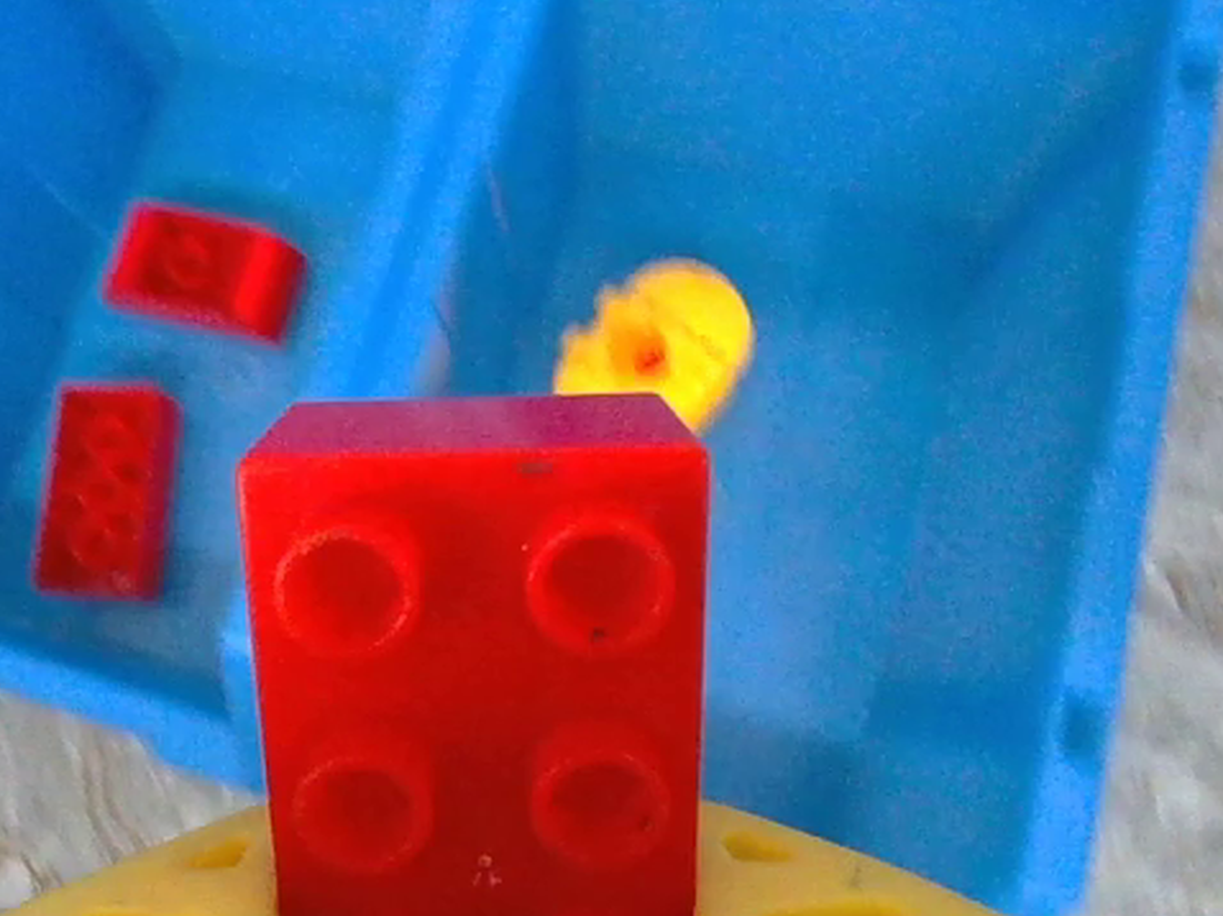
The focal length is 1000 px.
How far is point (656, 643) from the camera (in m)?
0.065
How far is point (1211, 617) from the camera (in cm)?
28.0
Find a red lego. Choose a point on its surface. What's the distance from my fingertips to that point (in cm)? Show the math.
Where the fingertips would meet: pixel (485, 857), depth ~ 9.3 cm
Red lego: pixel (479, 566), depth ~ 6.4 cm
Ahead = object depth - fingertip depth = 6.4 - 9.3 = -2.9 cm
Right of the fingertips ~ -0.1 cm
Down from the fingertips ~ -3.0 cm
Distance = sqrt(ahead**2 + right**2 + down**2) = sqrt((-2.9)**2 + (-0.1)**2 + (-3.0)**2) = 4.2 cm
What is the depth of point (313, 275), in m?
0.334
